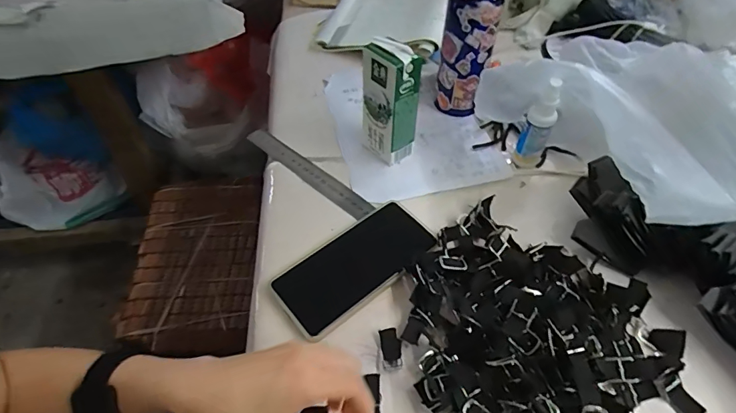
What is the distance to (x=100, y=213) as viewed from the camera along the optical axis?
1.196m

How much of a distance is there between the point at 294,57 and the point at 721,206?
0.576m

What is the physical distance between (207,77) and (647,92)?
0.940 metres

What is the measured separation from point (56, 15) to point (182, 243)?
444 millimetres

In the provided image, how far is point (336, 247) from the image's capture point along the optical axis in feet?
1.480

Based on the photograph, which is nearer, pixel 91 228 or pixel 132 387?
pixel 132 387

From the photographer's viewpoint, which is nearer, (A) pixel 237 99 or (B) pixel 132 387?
(B) pixel 132 387

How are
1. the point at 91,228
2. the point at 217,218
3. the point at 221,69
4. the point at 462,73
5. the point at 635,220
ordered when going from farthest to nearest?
the point at 91,228 → the point at 221,69 → the point at 217,218 → the point at 462,73 → the point at 635,220

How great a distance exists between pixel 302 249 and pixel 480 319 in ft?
0.611

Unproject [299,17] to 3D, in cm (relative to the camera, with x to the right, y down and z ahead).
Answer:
(-12.0, -33.2, 77.2)

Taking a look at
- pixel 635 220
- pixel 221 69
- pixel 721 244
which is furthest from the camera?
pixel 221 69

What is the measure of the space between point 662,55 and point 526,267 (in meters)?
0.235

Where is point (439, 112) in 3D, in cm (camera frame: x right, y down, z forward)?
(9.8, -12.9, 60.7)

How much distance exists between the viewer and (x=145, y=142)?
114.5 cm

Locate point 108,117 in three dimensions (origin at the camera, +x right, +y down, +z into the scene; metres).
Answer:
(-0.671, -0.229, 1.139)

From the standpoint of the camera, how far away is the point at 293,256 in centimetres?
44.6

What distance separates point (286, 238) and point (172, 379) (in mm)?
197

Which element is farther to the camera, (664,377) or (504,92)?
(504,92)

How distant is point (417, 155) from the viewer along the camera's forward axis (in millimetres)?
544

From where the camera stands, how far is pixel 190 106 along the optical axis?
1104 millimetres

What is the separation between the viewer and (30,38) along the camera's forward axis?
76.3 cm

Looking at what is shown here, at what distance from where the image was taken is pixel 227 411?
280 mm

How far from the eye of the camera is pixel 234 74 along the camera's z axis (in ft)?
3.501
